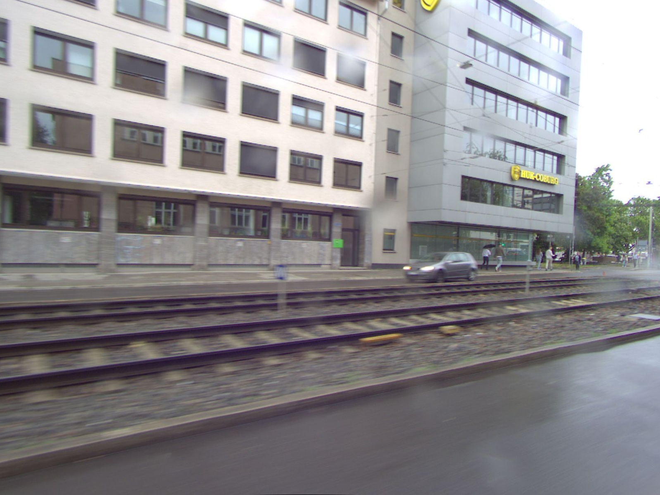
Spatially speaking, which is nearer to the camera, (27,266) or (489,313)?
(489,313)

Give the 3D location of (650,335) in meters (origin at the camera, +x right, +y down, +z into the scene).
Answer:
(6.27, 1.65, 8.33)

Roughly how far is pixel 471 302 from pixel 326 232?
1430 cm

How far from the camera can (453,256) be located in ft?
64.4

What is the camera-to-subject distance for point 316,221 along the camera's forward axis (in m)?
24.0

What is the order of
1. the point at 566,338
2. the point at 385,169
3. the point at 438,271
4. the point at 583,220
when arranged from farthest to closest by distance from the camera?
1. the point at 583,220
2. the point at 385,169
3. the point at 438,271
4. the point at 566,338

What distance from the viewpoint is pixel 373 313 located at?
8828mm

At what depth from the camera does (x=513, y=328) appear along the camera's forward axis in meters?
7.83

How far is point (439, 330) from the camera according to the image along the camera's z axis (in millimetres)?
7374

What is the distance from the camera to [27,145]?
15655 millimetres

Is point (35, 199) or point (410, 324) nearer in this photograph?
point (410, 324)

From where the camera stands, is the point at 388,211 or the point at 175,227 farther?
the point at 388,211

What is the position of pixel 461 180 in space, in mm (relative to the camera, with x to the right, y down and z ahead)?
(9801, -4768, 30974)

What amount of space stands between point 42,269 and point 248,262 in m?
9.25

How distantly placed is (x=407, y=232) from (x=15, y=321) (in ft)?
80.1

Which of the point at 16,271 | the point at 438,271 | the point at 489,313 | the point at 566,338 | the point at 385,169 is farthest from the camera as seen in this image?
the point at 385,169

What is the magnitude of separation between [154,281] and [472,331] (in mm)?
11707

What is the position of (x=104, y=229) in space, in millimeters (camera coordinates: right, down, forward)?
(-9922, -761, 17289)

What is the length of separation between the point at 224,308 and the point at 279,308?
4.22 ft

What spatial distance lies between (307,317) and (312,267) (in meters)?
15.5

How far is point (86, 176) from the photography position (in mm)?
16924

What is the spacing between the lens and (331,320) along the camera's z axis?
26.7 ft

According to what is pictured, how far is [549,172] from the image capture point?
32987 mm
